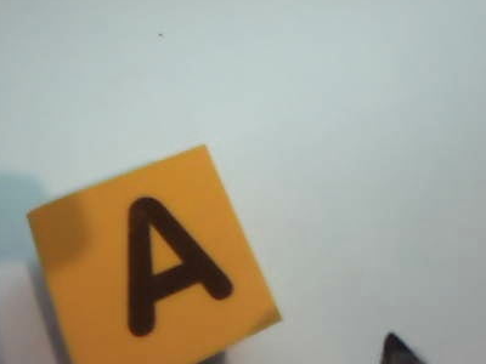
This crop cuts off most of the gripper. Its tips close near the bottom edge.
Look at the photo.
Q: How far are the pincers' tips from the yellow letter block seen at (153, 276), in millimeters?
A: About 41mm.
